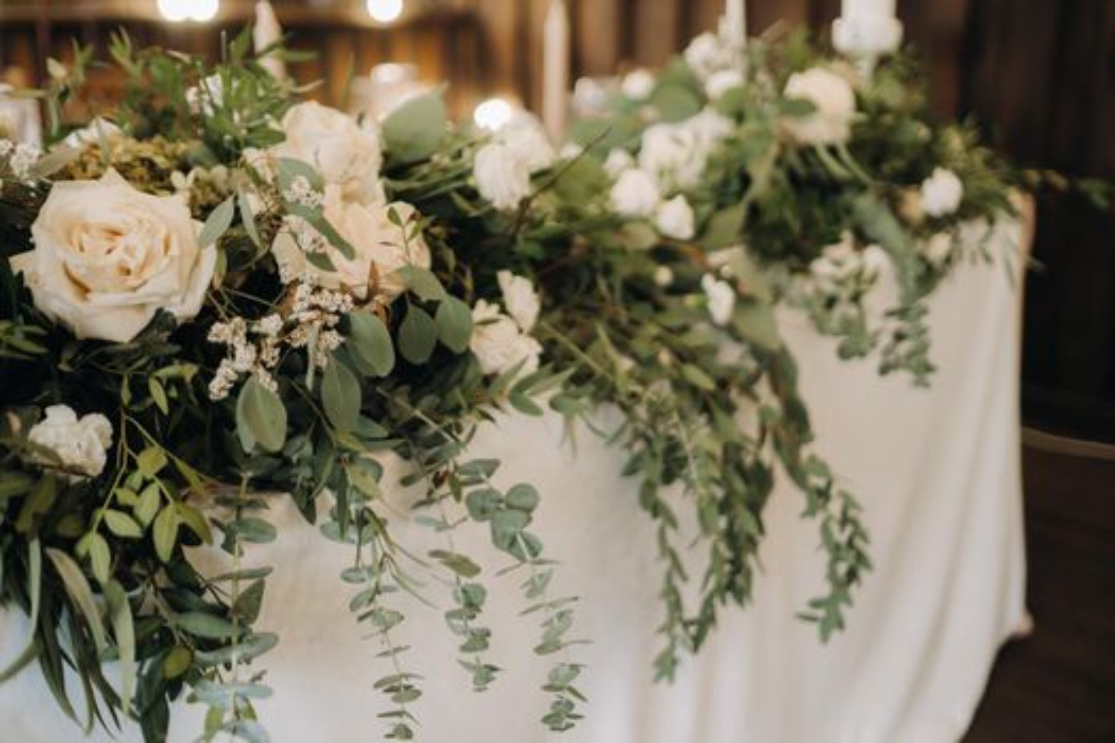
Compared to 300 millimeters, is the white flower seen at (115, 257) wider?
No
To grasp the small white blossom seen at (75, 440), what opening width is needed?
Probably around 38 millimeters.
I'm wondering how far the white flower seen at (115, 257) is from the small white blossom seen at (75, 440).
It's about 97 millimeters.
